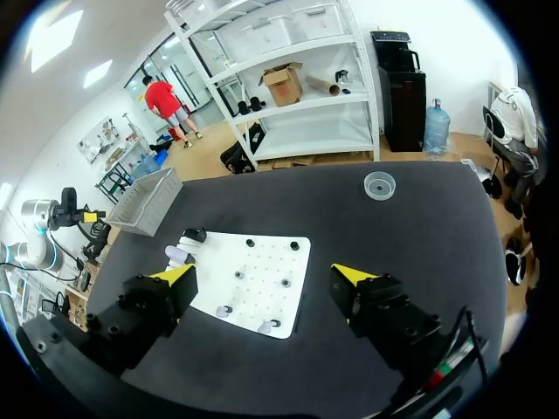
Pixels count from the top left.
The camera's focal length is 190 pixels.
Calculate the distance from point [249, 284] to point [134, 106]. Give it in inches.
223.4 in.

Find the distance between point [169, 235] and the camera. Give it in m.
0.439 m.

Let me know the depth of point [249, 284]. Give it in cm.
27.0 cm.

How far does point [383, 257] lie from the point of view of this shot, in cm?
22.0 cm.

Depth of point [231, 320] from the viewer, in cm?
23.7 cm.

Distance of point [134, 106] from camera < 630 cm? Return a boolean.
True

